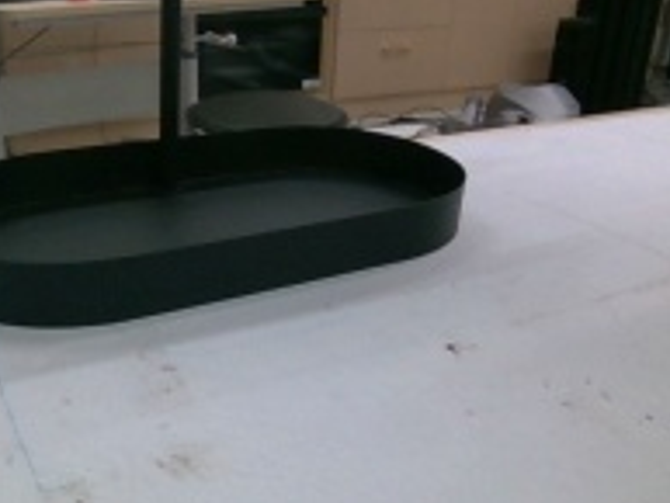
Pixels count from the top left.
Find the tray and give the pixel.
(206, 220)
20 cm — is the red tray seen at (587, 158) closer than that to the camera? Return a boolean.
Not in view
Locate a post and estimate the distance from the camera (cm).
(175, 39), 42.0 cm
